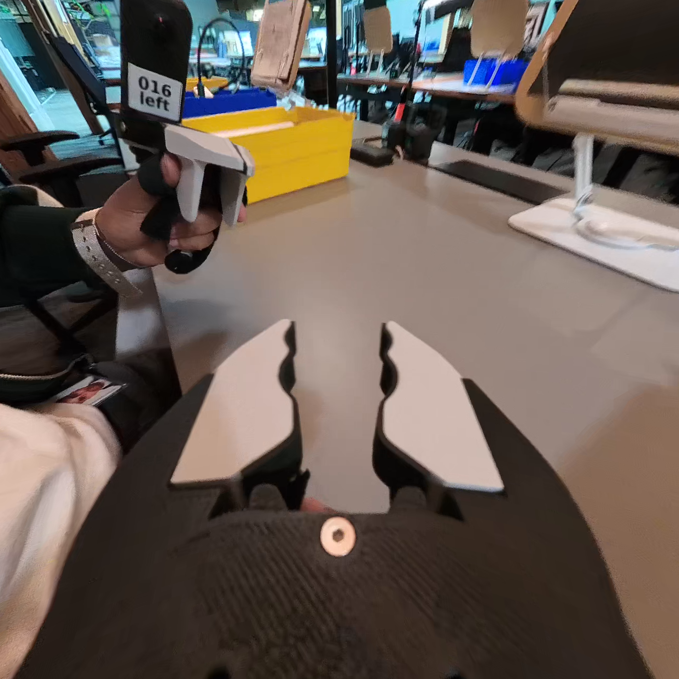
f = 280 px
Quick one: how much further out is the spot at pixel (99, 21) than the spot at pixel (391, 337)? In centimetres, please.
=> 412.1 cm
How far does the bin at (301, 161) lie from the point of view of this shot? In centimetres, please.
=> 51.4 cm
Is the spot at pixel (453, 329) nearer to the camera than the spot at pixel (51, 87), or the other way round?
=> The spot at pixel (453, 329)
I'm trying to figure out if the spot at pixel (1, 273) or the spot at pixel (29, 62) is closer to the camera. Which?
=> The spot at pixel (1, 273)
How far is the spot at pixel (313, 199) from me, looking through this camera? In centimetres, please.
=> 51.9 cm
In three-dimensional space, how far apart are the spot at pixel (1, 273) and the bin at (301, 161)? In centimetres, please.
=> 43.8 cm
